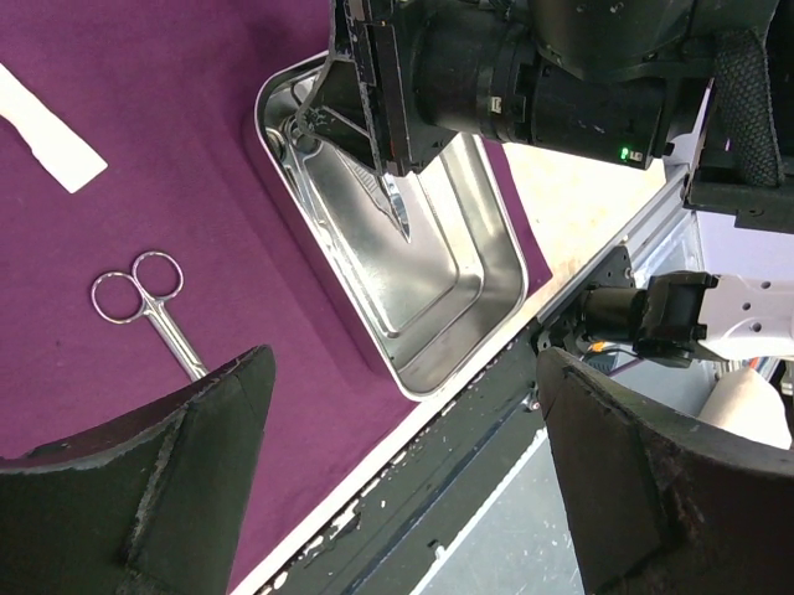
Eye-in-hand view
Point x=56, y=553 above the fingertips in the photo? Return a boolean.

False.

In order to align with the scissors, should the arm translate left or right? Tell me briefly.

The scissors are positioned to the gripper's left.

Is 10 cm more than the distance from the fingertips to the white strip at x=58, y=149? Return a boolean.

false

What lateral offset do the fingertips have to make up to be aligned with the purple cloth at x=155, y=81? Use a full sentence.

To line the gripper up with the purple cloth at x=155, y=81, it needs to move 14.0 cm left.

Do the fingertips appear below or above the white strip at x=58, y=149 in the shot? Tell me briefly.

In the shot, the fingertips are below the white strip at x=58, y=149.

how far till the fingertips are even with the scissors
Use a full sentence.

Along the gripper's pointing direction, the scissors lie ahead of the fingertips by 9.2 cm.

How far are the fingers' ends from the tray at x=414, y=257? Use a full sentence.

The distance separating the tray from the fingertips is 25.1 cm.

